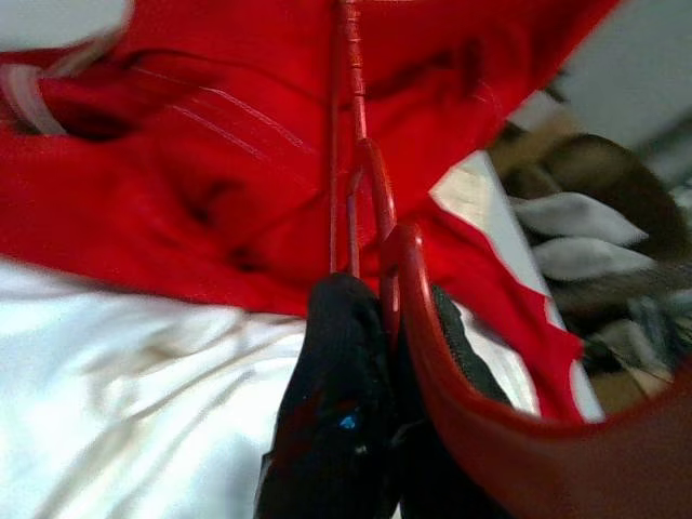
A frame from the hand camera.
How far away from the viewer does the spot at column 400, row 116 sit?
(1) 21.5cm (2) 13.1cm (3) 35.3cm
(1) 21.5cm

How far away from the viewer does the spot at column 25, row 127 sit?
(1) 25.1cm (2) 7.2cm (3) 3.9cm (4) 13.5cm
(1) 25.1cm

How far away from the viewer does the spot at column 102, row 119 sit?
(1) 34.7cm (2) 24.7cm
(2) 24.7cm

